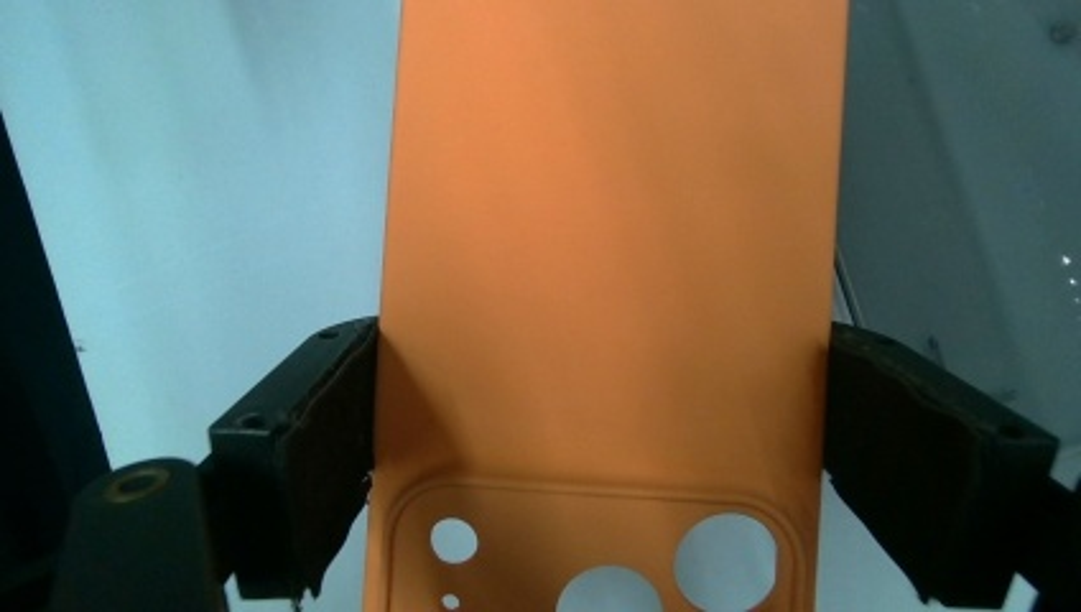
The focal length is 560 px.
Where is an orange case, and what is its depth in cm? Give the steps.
Pixel: (605, 322)
Edge pixels: (384, 293), (827, 318)
Apparent span = sqrt((827 - 384)^2 + (318 - 293)^2) = 444 px
Physical span: about 6.4 cm
Distance = focal length * physical span / apparent span = 560 * 6.4 / 444 = 8.1 cm
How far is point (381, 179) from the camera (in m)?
0.16
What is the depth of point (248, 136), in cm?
16.3
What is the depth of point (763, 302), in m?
0.08
